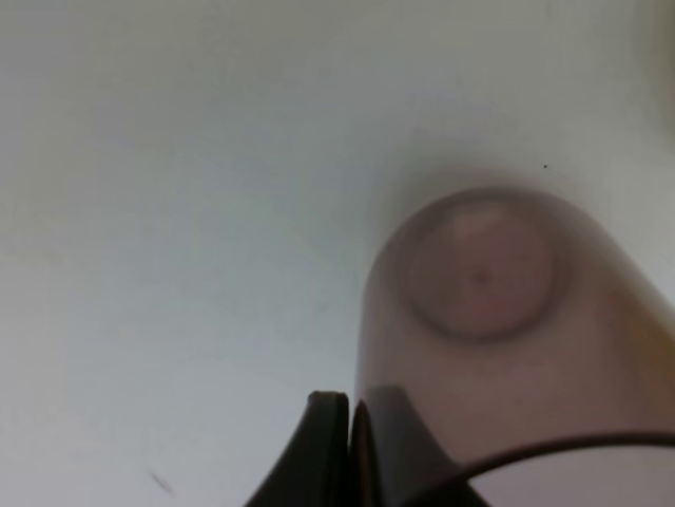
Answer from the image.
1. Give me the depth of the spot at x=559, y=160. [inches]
Looks like 6.1 in.
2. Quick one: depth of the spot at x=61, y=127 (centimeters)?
Estimated at 15.6 cm.
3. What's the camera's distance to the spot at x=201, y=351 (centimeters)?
Looks like 18.7 cm.
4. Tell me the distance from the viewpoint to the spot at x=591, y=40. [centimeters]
Looks like 14.1 cm.
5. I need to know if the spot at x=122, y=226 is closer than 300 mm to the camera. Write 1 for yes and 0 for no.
1
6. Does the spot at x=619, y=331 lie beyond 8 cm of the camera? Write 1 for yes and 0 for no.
1
